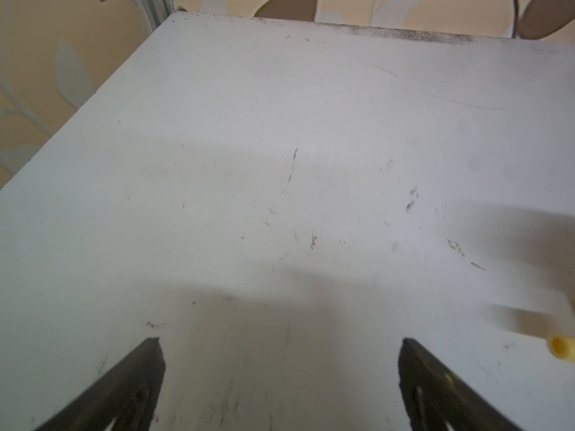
What's the depth of the surface at [138, 276] in this frame? Don't use digits.
=> Fifteen centimetres.
What's the depth of the surface at [550, 249] in this frame? Don't use digits.
=> Sixteen centimetres.
What's the depth of the surface at [312, 51] in this frame? Don't use digits.
=> Twenty-nine centimetres.
What's the depth of the surface at [372, 200] in this frame? Don't use digits.
=> Eighteen centimetres.
What's the depth of the surface at [496, 200] in this frame? Don't use digits.
=> Eighteen centimetres.
